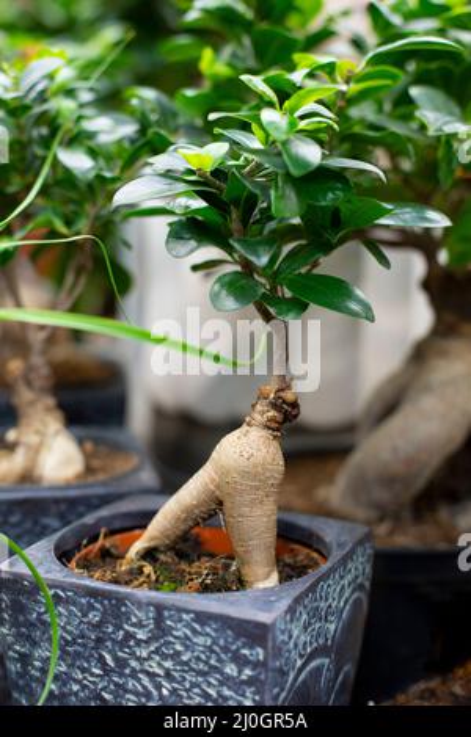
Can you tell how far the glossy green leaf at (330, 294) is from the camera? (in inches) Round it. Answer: Approximately 23 inches.
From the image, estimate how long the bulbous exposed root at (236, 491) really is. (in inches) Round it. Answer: I'd say 4 inches.
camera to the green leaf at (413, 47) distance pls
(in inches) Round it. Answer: It's 26 inches away.
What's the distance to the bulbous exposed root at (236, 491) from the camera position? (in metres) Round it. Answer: Close to 0.60 metres.
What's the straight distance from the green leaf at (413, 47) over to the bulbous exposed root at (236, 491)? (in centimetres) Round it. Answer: Approximately 24 centimetres.
